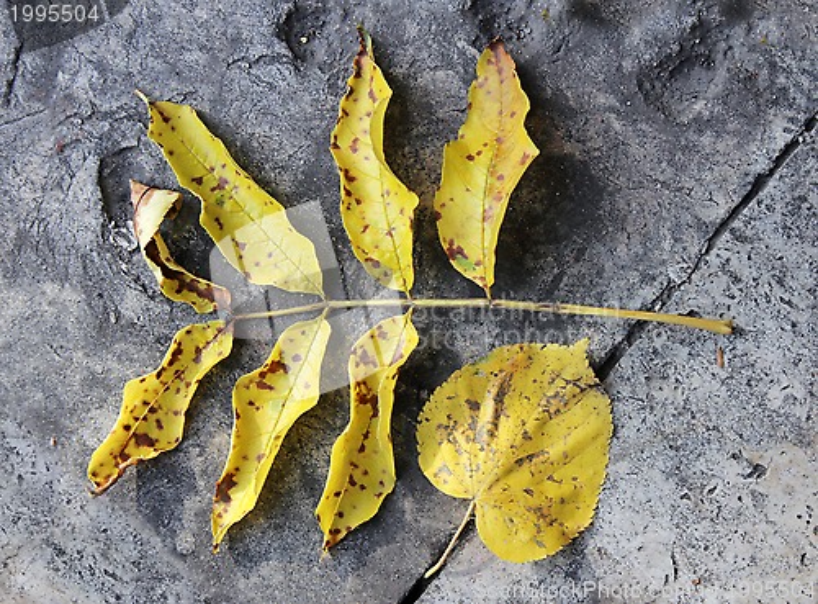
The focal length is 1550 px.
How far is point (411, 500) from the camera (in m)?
0.511
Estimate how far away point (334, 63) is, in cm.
51.8
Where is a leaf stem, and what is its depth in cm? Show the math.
Pixel: (504, 303)
Edge pixels: (234, 318), (730, 323)
Span in pixels = sqrt((730 - 234)^2 + (323 - 318)^2) = 496 px
Physical span: about 15.8 cm
Distance = focal length * physical span / span in pixels = 1550 * 15.8 / 496 = 49.4 cm
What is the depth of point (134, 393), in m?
0.507
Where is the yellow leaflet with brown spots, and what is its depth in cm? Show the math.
Pixel: (373, 177)
Edge pixels: (360, 30), (393, 288)
Span in pixels = sqrt((393 - 360)^2 + (288 - 30)^2) = 260 px
Physical span: about 8.2 cm
Distance = focal length * physical span / span in pixels = 1550 * 8.2 / 260 = 48.9 cm
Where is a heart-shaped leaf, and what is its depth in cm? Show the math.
Pixel: (521, 446)
Edge pixels: (516, 344), (527, 560)
Span in pixels = sqrt((527 - 516)^2 + (560 - 344)^2) = 216 px
Physical span: about 6.9 cm
Distance = focal length * physical span / span in pixels = 1550 * 6.9 / 216 = 49.5 cm
